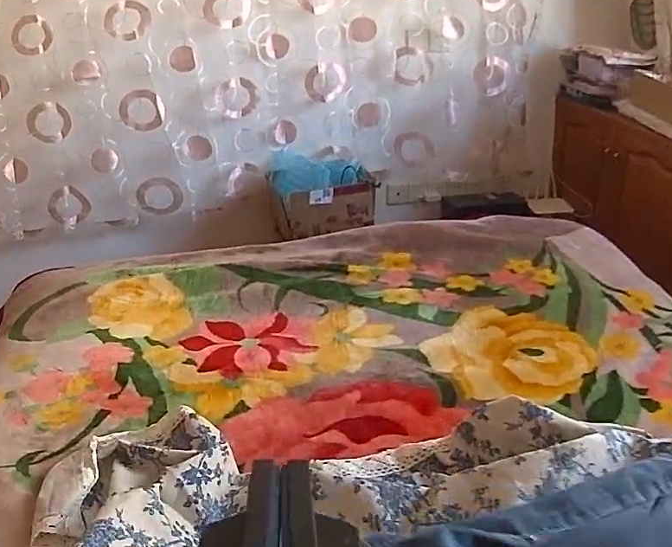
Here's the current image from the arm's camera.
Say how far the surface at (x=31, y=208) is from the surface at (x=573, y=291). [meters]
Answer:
1.67 m
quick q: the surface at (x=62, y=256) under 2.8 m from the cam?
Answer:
yes
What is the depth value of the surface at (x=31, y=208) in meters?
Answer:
The depth is 1.63 m.
